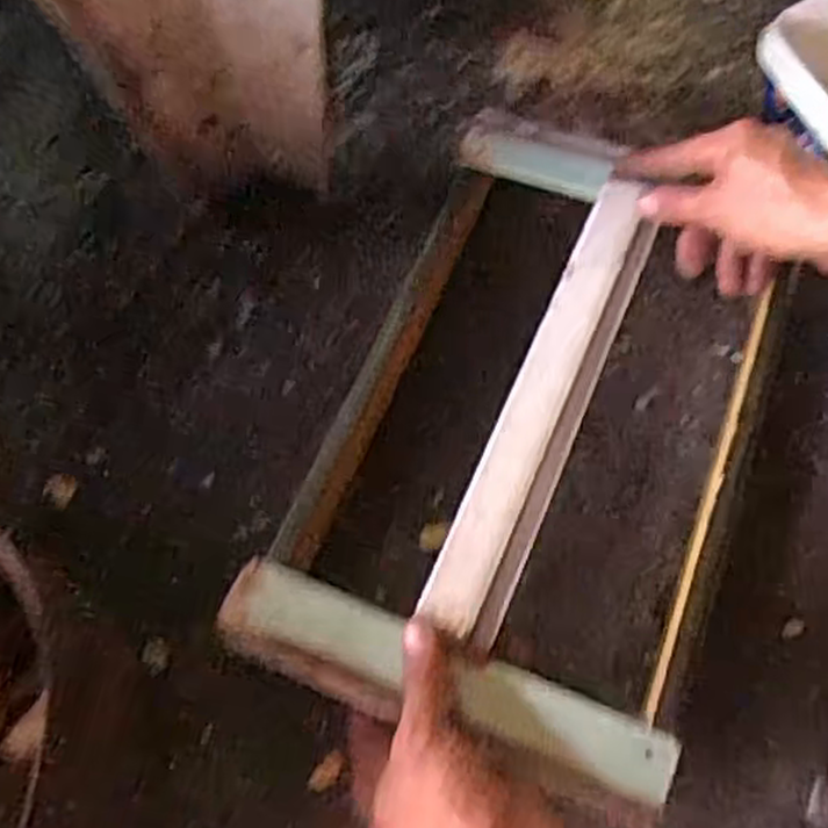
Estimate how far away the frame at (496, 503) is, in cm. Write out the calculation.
Edges: (623, 150), (382, 718)
Real span: about 35.7 cm
Span in pixels = sqrt((623 - 382)^2 + (718 - 150)^2) = 617 px
Focal length: about 920 px
Depth = focal length * real span / span in pixels = 920 * 35.7 / 617 = 53.2 cm
